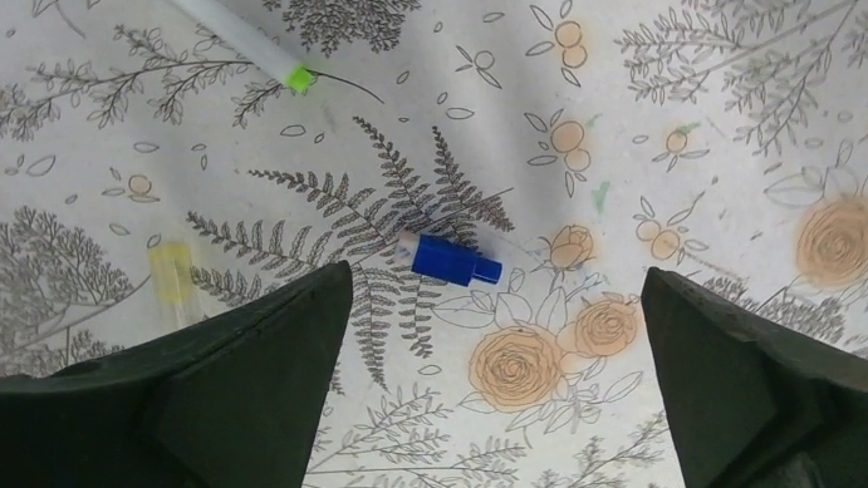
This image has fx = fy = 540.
**If a robot told to pick up whichever of the blue cap located at x=449, y=262 or the bright green cap located at x=297, y=83 is on the right grabbed the wrong one, which did it grab?**
the bright green cap

**If the image is rotated 180 degrees, which side of the blue cap located at x=449, y=262 does the bright green cap located at x=297, y=83 end up on: right or left?**
right

